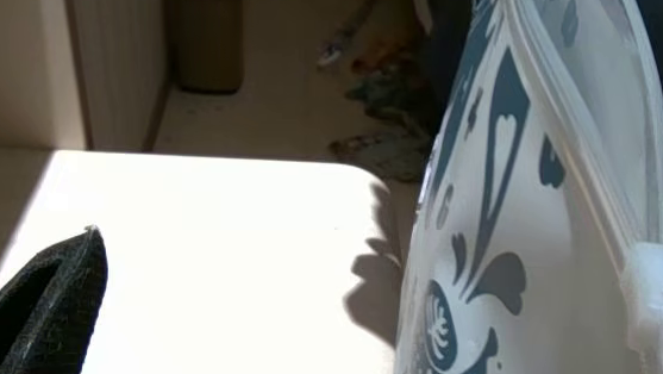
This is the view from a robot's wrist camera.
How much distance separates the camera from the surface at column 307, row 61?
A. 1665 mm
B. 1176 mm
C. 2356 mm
C
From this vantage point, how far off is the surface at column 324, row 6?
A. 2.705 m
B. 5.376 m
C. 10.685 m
A
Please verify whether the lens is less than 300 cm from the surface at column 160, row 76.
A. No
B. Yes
B
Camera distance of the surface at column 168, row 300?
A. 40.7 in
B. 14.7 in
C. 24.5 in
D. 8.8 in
B
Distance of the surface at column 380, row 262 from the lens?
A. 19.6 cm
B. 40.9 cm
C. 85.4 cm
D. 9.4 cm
B
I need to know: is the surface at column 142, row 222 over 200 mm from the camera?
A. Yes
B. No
A
